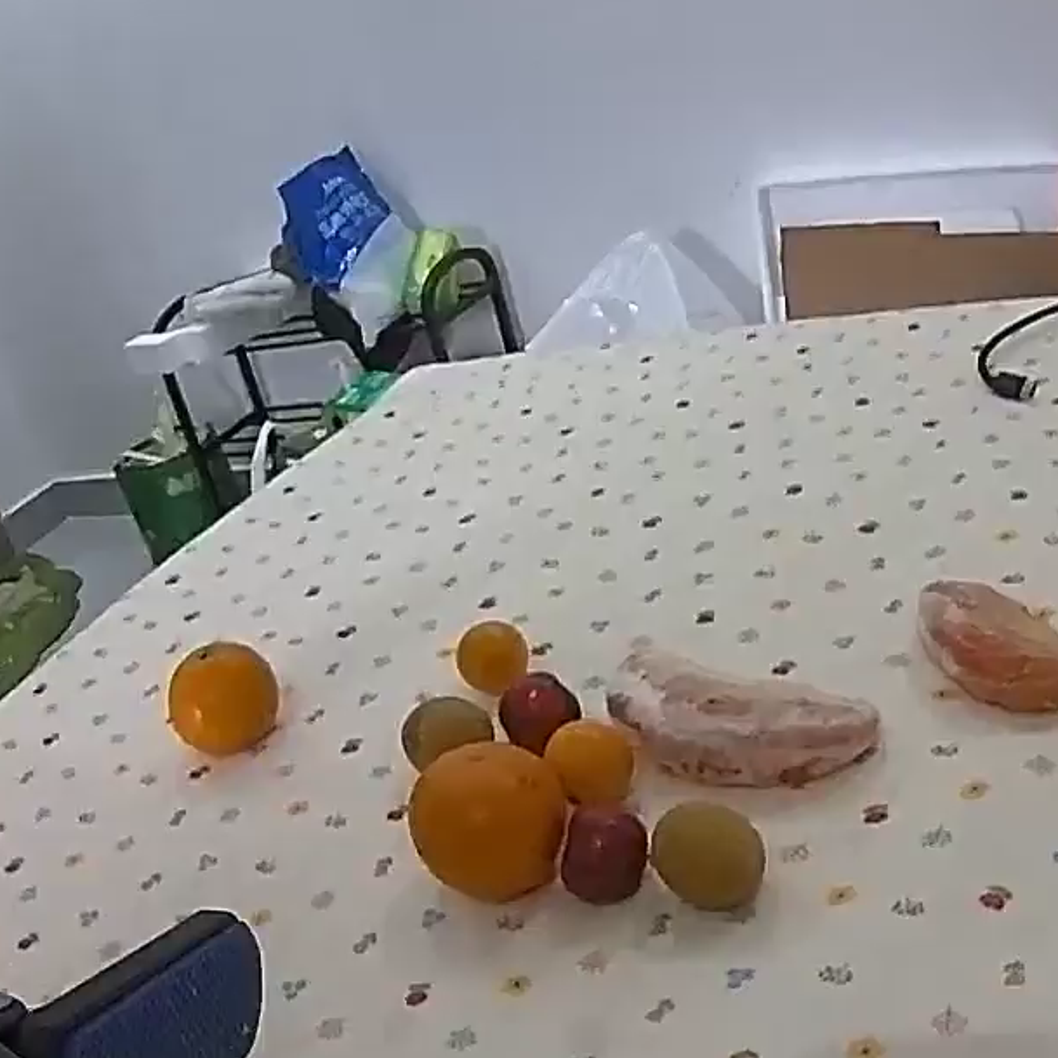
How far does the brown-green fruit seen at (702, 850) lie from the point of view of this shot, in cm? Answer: about 30.8cm
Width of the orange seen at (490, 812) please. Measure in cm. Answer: about 4.1cm
